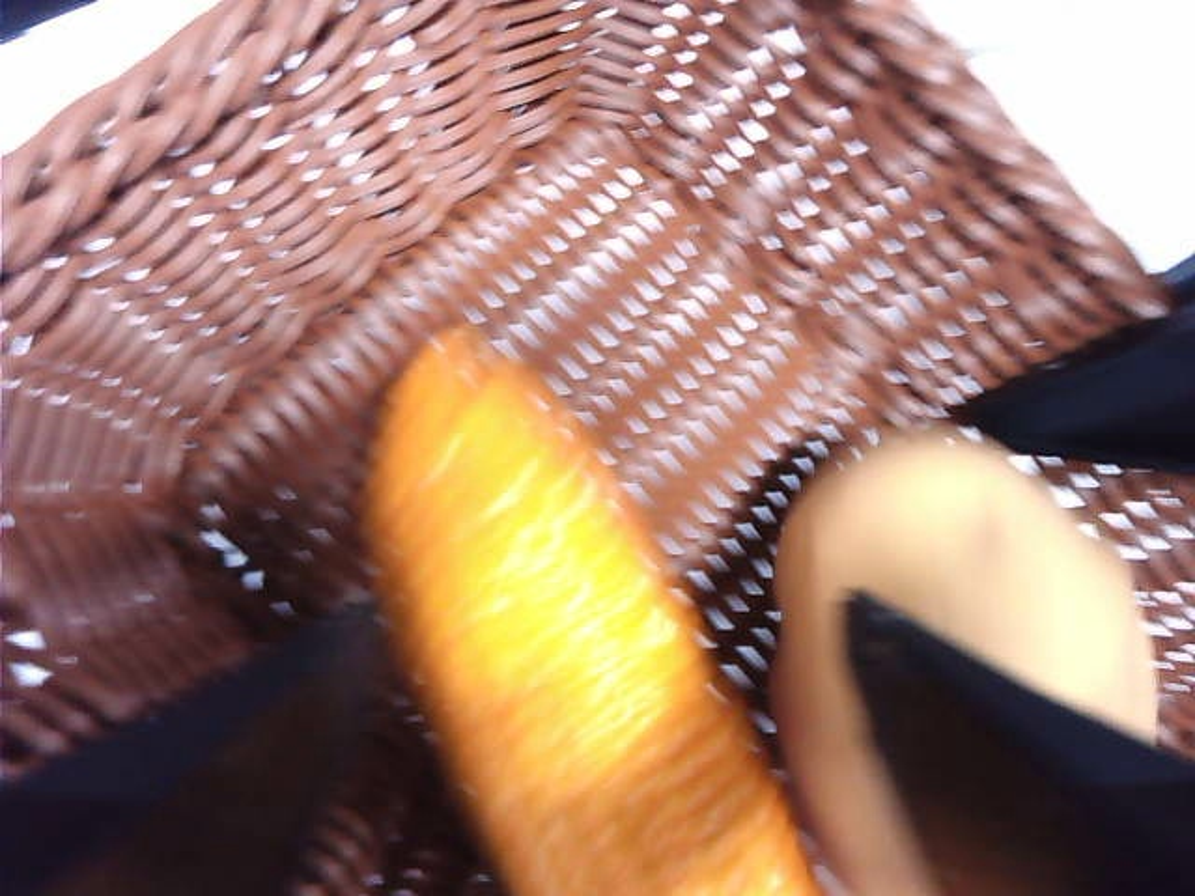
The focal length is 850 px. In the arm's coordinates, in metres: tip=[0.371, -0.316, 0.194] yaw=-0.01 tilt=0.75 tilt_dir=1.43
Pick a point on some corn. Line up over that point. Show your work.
Corn: pixel (604, 760)
Going straight down, the gripper lands at: (603, 633)
Offset right in the picture: about 0.000 m
Offset up in the picture: about -0.020 m
Picture right, in the arm's axes = (cos(yaw), sin(yaw)) = (cos(-0.01), sin(-0.01)) = (1.000, -0.010)
Picture up, in the arm's axes = (-sin(yaw), cos(yaw)) = (0.010, 1.000)
Move = offset right * picture right + offset up * picture up = 0.000 * (1.000, -0.010) + (-0.020) * (0.010, 1.000) = (0.000, -0.020) m
New position = tip + move = (0.371, -0.316) + (0.000, -0.020) = (0.371, -0.336) m
Length of the move = sqrt(0.000^2 + (-0.020)^2) = 0.02000 m
Lined up already (within 0.02 m)? 0.02000 >= 0.02, so no
